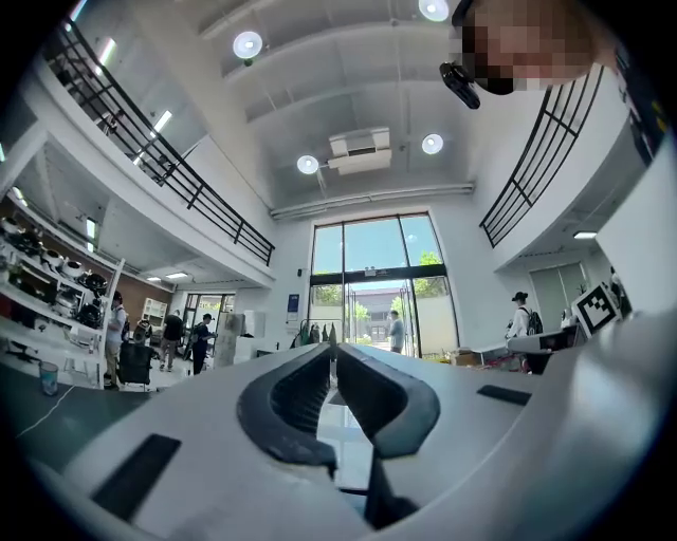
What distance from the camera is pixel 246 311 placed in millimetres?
3922

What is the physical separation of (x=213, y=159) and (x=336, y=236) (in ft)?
12.92

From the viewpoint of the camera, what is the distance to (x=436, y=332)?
3197 millimetres

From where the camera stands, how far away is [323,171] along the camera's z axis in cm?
463.6

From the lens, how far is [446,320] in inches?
127.16

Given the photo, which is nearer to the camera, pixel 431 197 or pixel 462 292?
pixel 462 292

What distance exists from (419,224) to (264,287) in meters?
4.88

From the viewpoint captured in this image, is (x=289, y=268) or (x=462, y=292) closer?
(x=462, y=292)

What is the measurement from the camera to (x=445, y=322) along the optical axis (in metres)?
3.22

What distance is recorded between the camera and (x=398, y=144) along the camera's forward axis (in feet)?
12.39

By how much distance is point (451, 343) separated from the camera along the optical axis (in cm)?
299.8

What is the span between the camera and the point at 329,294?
4219mm

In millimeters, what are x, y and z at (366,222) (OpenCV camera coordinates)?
(935, -1419, 4873)

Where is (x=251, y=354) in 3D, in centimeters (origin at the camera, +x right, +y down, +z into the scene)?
(-199.4, 204.0, 320.6)

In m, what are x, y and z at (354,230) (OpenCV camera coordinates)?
(0.560, -1.133, 4.843)

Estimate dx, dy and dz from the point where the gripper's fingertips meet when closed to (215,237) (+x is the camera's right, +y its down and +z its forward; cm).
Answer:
(-233.0, -63.3, 249.8)

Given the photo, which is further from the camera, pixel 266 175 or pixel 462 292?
pixel 266 175

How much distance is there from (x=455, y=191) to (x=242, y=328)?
714.5 centimetres

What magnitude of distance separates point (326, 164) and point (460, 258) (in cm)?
433.8

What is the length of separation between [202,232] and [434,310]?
201.25 inches

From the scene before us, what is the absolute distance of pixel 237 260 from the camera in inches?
126.31

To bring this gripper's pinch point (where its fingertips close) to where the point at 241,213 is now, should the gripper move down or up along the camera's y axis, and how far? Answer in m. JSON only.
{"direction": "up", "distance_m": 1.462}

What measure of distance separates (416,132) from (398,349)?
5.75m

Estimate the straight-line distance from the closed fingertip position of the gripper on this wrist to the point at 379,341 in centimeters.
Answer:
400.4

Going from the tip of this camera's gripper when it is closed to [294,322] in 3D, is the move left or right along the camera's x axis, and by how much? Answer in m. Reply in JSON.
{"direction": "left", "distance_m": 1.051}
